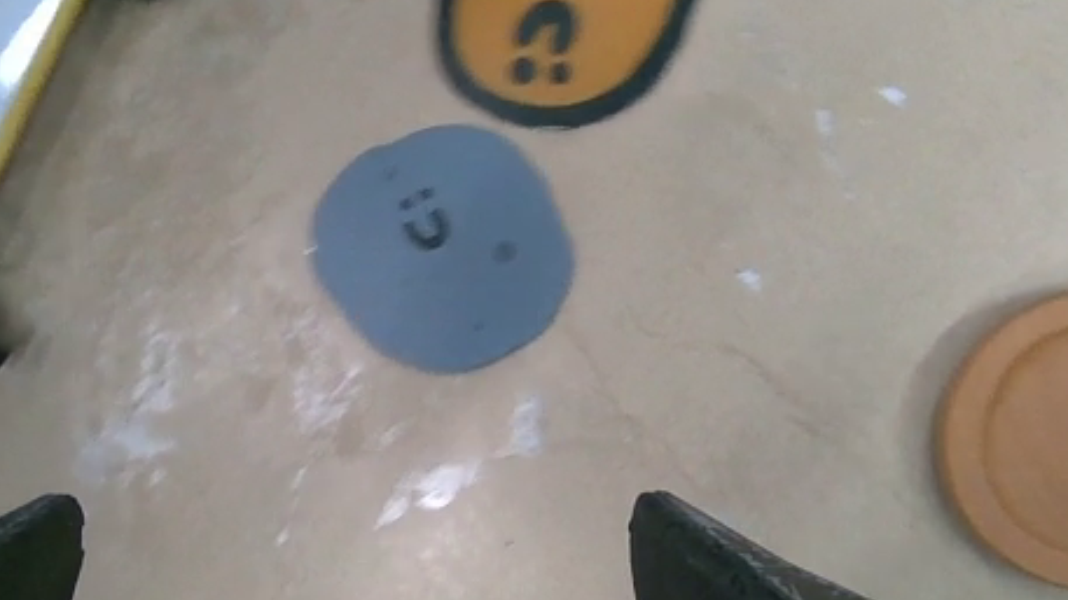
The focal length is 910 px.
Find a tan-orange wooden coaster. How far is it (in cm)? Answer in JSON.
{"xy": [1038, 426], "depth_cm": 26.8}
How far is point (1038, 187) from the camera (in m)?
0.278
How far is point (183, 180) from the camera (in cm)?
33.3
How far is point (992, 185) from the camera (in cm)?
28.0
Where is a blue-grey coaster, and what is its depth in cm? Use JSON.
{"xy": [442, 241], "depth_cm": 31.3}
